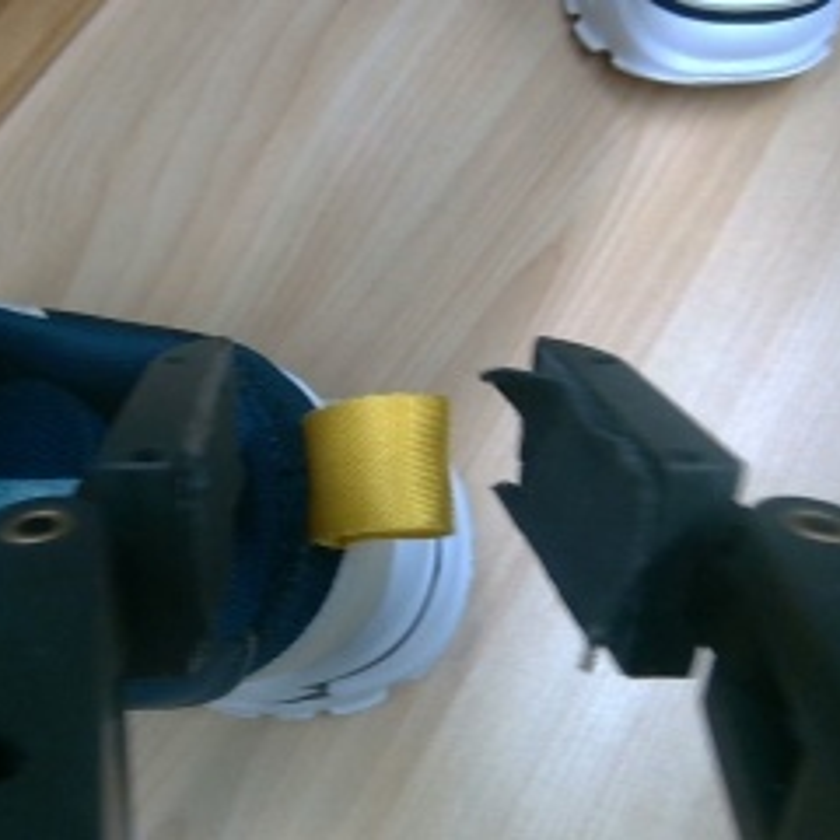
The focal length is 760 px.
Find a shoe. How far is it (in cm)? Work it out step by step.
Location: (680, 43)
Edge pixels: (582, 42), (831, 42)
Size in the image = 831 - 582 = 249 px
Real size ≈ 7.2 cm
Distance = focal length * real size / size in the image = 760 * 7.2 / 249 = 22.0 cm
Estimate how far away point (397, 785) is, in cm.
18.9
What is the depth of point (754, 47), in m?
0.219
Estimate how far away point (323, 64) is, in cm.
25.7
